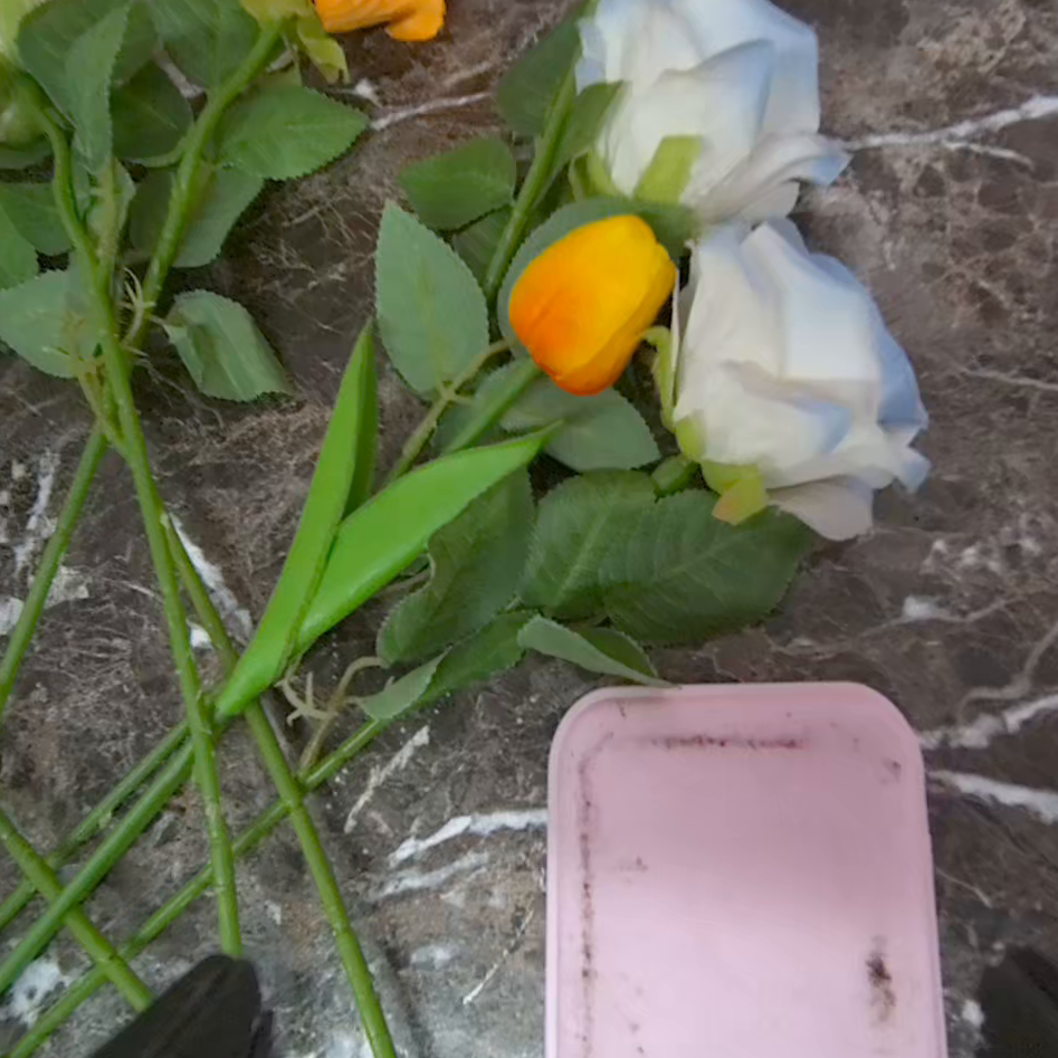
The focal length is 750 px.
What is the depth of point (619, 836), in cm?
18.4
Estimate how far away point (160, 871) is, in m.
0.236
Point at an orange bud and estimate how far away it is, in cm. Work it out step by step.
Location: (588, 297)
Edge pixels: (533, 260), (646, 332)
Size in the image = sqrt((646 - 533)^2 + (332 - 260)^2) = 134 px
Actual size: about 3.4 cm
Distance = focal length * actual size / size in the image = 750 * 3.4 / 134 = 19.0 cm
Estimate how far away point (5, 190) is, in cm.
26.2
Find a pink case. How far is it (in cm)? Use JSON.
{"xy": [749, 943], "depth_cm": 17.6}
